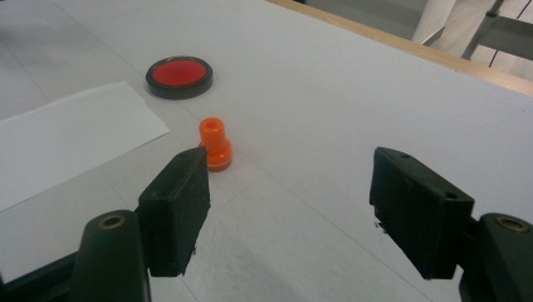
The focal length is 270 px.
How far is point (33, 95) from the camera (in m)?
0.271
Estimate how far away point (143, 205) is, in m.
0.067
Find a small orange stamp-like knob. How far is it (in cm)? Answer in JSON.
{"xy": [215, 141], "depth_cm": 19.4}
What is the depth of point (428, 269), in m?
0.071
